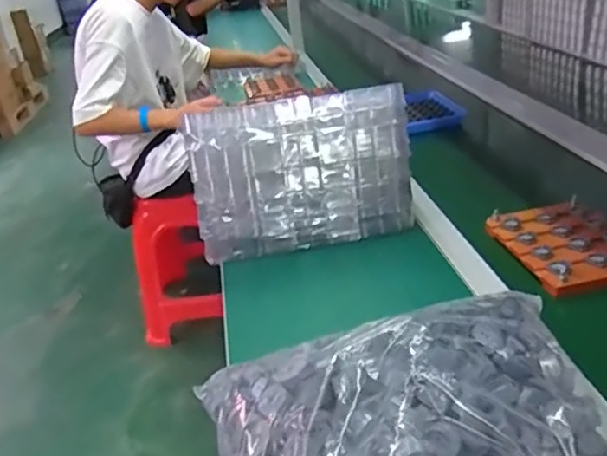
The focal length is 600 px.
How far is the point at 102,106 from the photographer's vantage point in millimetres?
1401

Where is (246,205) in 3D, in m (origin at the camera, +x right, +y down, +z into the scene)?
(-0.076, -0.030, 0.805)

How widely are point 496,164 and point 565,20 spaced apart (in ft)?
1.736

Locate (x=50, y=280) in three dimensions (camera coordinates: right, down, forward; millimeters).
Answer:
(-863, 179, 2056)

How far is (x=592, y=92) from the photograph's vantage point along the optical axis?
1.552 m

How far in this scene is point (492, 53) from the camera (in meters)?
2.019

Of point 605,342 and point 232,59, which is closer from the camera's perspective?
point 605,342

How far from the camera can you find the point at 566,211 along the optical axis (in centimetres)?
82.4

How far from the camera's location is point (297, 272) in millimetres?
847

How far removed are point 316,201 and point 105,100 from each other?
79.5 centimetres

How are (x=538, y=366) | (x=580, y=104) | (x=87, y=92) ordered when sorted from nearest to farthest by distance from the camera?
(x=538, y=366) < (x=87, y=92) < (x=580, y=104)

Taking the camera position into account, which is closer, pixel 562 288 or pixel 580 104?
pixel 562 288

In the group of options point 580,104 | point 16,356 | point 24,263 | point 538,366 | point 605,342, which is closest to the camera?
point 538,366

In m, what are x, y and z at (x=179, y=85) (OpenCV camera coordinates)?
(-0.347, -0.399, 1.685)

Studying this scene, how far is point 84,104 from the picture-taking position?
4.570ft

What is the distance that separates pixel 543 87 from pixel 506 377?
1.477 meters

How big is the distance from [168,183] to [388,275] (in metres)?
0.873

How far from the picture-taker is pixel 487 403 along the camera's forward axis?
0.451 meters

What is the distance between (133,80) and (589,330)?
1145 mm

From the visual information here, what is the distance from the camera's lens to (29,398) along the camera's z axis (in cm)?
171.5

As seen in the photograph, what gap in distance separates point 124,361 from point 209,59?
0.921m

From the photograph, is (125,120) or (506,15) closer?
(125,120)

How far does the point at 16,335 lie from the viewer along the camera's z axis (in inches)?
75.14
